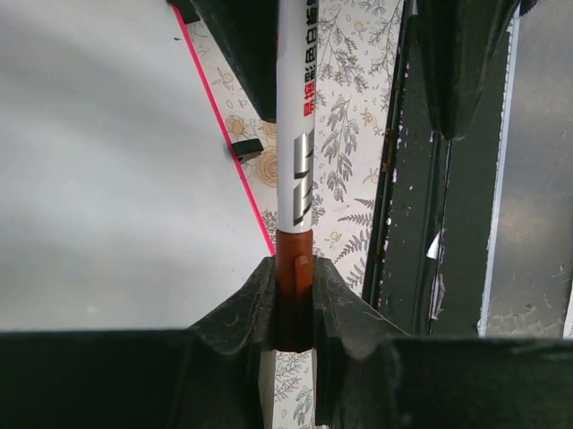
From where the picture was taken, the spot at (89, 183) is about 24.2 cm away.
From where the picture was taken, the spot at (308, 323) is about 11.1 cm away.
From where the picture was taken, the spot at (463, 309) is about 40.4 cm away.
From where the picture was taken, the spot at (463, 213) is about 40.7 cm away.
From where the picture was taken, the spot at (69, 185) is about 23.2 cm away.
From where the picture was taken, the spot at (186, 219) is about 29.3 cm away.
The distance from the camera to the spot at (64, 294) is 21.5 cm.
